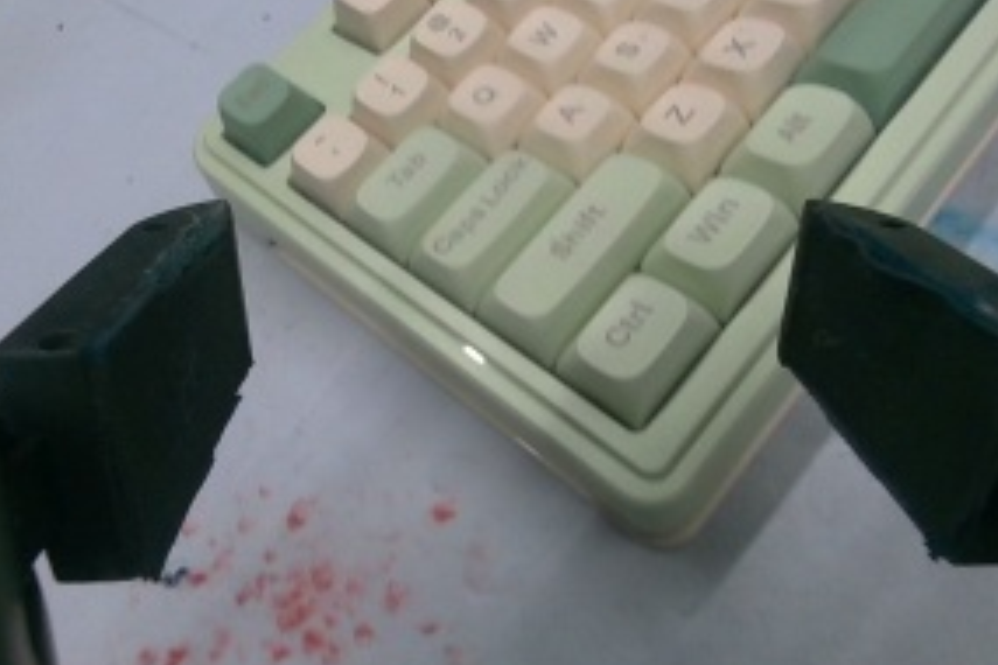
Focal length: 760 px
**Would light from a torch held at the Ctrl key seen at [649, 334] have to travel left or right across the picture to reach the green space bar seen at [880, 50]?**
right

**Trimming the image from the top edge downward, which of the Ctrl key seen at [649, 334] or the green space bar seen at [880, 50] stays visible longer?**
the Ctrl key

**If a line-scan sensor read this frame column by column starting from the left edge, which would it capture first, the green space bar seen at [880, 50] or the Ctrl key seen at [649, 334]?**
the Ctrl key

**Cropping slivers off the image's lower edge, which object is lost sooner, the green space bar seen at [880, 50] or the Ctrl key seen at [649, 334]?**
the Ctrl key

